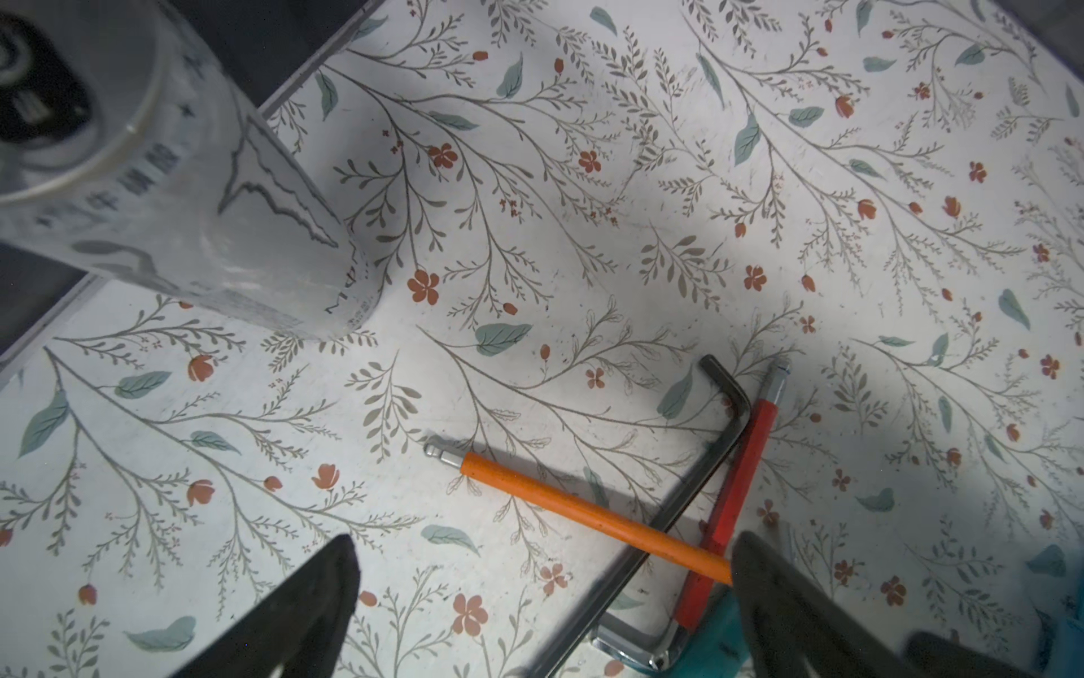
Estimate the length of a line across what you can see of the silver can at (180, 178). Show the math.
Physical size ≈ 5.3 cm
Endpoints: (146, 286), (218, 61)
Size in pixels = √((218 - 146)² + (286 - 61)²) = 236 px
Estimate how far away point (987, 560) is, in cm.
24.6
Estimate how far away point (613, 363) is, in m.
0.227
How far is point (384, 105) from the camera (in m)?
0.227
